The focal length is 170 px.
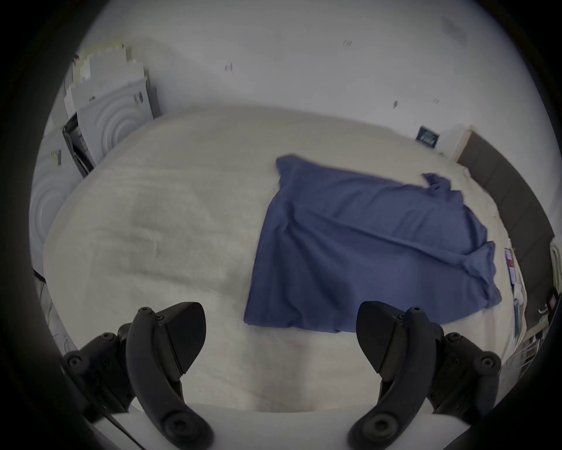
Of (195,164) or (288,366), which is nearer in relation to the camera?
(288,366)

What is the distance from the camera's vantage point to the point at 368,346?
0.069m

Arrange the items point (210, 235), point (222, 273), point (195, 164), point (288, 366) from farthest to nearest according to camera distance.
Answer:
1. point (195, 164)
2. point (210, 235)
3. point (222, 273)
4. point (288, 366)

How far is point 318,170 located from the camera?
0.345m

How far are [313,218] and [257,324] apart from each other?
171 mm

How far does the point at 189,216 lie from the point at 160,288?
128 millimetres

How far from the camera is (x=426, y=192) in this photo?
0.337 metres

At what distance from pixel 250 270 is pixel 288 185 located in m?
0.165

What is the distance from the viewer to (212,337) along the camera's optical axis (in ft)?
0.495

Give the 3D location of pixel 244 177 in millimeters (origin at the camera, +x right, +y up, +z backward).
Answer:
(-74, 95, -318)

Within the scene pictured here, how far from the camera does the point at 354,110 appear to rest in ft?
2.449

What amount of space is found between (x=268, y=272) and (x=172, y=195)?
9.63 inches

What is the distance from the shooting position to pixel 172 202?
27.1 centimetres

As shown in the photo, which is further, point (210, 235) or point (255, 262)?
point (210, 235)

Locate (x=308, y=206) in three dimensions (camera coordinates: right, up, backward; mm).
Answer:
(44, 33, -274)

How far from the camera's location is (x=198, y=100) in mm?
808

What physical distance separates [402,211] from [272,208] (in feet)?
0.869

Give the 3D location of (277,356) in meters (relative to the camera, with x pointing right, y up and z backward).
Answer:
(-0.004, -0.143, -0.146)

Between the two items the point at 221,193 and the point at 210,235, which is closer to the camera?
the point at 210,235

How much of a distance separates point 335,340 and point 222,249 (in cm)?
18.8

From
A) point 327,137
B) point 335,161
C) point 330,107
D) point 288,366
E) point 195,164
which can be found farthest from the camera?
point 330,107

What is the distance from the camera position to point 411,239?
0.243 metres

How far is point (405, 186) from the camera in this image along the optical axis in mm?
341
